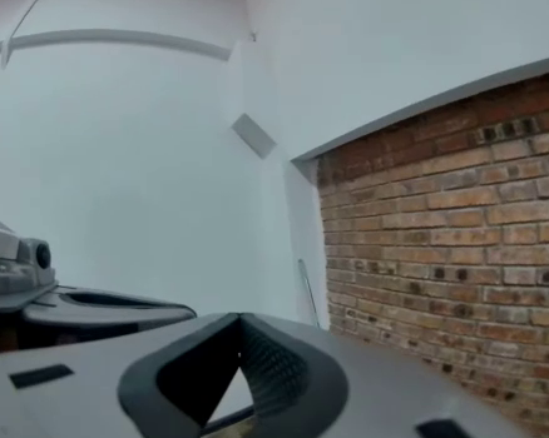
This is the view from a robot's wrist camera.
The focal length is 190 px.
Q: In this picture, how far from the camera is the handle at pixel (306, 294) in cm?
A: 87.1 centimeters.
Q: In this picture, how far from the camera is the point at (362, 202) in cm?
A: 76.9 centimeters.
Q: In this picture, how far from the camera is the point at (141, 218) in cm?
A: 60.7 centimeters.
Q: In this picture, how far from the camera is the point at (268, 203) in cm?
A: 94.7 centimeters.
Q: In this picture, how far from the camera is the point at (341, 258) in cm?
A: 86.1 centimeters.
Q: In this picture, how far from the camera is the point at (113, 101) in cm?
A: 54.4 centimeters.
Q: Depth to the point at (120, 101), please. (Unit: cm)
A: 56.4 centimeters.
